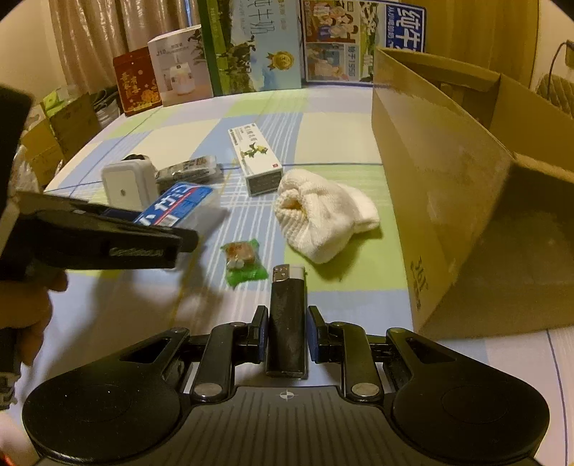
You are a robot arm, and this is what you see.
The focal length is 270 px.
**Give your best guess for how wide the white cloth is. Use centimeters.**
About 6.3cm.

**Which is more close to camera, the brown cardboard box at pixel (485, 212) or the white cloth?**
The brown cardboard box.

**What's the camera's distance to the black lighter in centimeters?**
About 12.2cm.

